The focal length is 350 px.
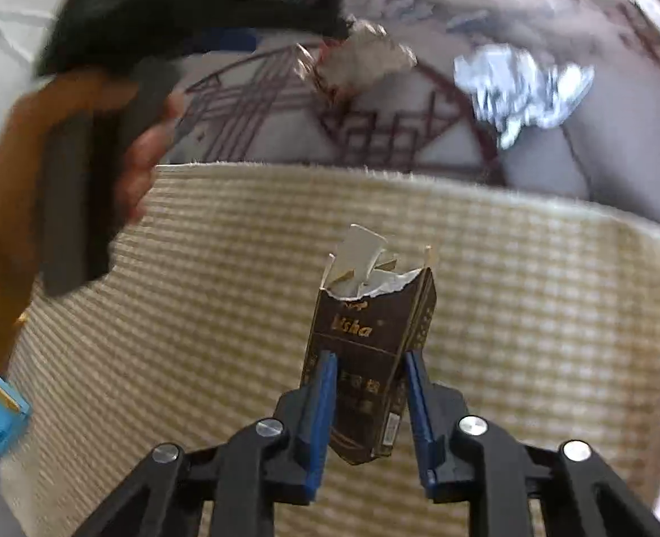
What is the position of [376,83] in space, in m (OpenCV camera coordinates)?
(0.035, -0.155, 0.260)

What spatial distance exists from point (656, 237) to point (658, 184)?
0.05 metres

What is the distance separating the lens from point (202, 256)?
23.7cm

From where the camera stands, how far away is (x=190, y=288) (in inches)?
9.03

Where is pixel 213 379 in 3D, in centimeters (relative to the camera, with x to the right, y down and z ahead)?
(-7.2, 6.6, 19.5)

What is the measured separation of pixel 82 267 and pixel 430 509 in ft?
0.65

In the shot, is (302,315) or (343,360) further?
(302,315)

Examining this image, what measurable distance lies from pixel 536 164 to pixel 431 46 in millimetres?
167

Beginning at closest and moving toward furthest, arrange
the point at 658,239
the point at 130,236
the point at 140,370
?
the point at 658,239
the point at 140,370
the point at 130,236

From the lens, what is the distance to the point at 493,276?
0.17m

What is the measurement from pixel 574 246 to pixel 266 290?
0.18m

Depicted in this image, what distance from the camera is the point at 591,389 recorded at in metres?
0.13

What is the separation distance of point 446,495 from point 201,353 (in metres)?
0.18

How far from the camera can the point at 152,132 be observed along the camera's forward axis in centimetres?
13.9

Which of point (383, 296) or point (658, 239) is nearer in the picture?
point (383, 296)

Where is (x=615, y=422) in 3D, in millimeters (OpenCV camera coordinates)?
(137, 77, 115)

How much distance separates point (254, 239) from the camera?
22.7 centimetres

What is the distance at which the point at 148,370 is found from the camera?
0.705 ft

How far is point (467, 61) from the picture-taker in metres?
0.17

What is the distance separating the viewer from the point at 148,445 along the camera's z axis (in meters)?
0.19

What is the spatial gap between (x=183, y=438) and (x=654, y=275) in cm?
29.8

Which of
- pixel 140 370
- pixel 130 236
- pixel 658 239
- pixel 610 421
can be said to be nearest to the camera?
pixel 610 421

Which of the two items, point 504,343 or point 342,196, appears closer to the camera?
point 504,343
